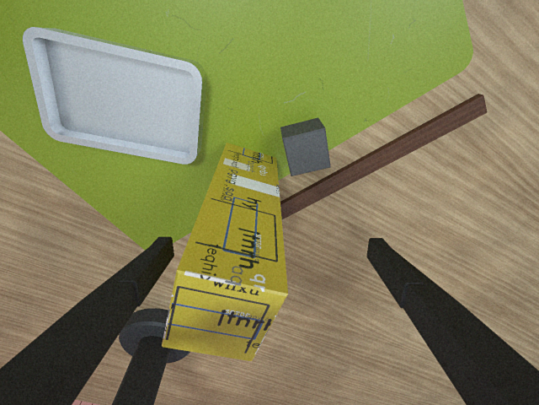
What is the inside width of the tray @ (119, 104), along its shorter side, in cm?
6.2
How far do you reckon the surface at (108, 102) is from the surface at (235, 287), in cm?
17.7
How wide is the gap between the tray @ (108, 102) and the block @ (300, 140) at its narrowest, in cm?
6.0
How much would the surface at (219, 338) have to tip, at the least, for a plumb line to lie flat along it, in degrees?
90
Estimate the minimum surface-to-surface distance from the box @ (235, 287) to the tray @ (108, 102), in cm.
1.9
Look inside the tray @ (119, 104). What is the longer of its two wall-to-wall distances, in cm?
10.0
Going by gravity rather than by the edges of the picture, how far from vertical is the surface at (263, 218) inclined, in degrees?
0
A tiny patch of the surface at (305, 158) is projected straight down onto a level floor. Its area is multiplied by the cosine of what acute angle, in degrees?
0
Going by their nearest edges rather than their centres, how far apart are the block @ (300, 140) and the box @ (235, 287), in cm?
0.9
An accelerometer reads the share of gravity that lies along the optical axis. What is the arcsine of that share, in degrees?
59
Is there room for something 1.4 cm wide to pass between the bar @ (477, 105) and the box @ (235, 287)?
No.
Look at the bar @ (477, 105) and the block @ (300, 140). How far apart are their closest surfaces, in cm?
2.2
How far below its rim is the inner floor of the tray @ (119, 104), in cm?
1.1
